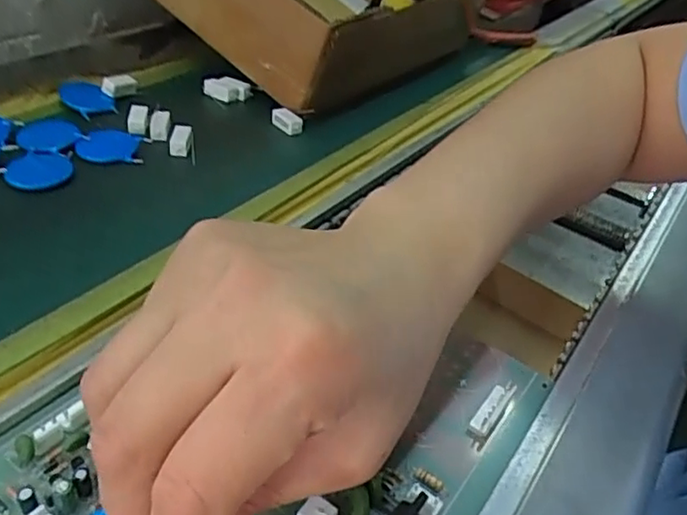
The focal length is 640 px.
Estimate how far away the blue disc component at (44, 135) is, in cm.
36.1
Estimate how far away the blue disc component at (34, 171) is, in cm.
34.1
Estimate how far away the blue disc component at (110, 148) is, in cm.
36.7
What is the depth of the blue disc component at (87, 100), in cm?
40.2
